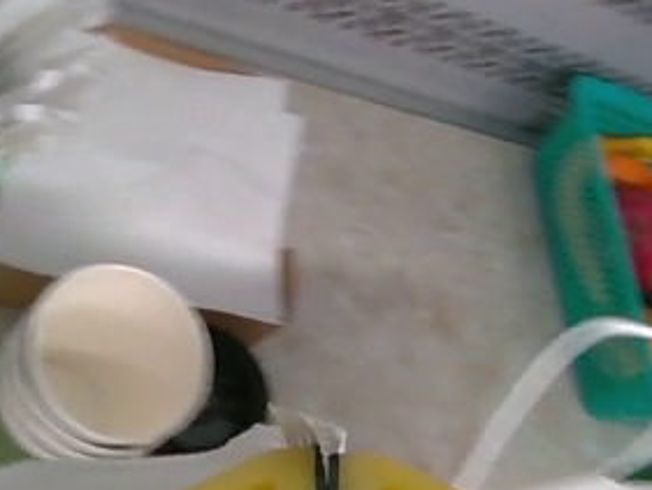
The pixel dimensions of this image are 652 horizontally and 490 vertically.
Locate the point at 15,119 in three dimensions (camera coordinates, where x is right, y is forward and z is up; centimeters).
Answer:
(-13.2, 38.2, 5.3)

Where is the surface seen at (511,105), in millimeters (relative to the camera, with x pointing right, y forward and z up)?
(199, 971, 150)

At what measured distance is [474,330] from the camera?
2.648ft

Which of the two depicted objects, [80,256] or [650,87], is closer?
[80,256]

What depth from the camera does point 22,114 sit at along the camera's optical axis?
1.253ft

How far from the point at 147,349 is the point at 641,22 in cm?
63.5

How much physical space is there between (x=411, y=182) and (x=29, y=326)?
49.0cm

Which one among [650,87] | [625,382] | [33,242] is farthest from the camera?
[650,87]

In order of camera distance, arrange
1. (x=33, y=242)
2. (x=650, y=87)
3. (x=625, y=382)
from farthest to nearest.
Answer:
(x=650, y=87)
(x=625, y=382)
(x=33, y=242)

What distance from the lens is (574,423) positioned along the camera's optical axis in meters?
0.83

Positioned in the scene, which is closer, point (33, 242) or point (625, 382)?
point (33, 242)

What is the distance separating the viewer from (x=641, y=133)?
0.96 meters

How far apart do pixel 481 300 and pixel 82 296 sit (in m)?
0.47

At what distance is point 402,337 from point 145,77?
29.3 cm

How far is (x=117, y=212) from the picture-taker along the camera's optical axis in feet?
1.97

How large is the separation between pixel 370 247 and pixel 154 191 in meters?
0.22

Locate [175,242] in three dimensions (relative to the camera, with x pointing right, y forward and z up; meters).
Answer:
(-0.101, 0.613, 0.002)

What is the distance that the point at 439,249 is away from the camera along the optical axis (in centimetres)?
82.8

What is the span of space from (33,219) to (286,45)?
13.77 inches

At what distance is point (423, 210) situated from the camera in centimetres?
83.8

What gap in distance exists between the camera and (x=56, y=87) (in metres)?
0.41

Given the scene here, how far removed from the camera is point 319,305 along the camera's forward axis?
0.72m
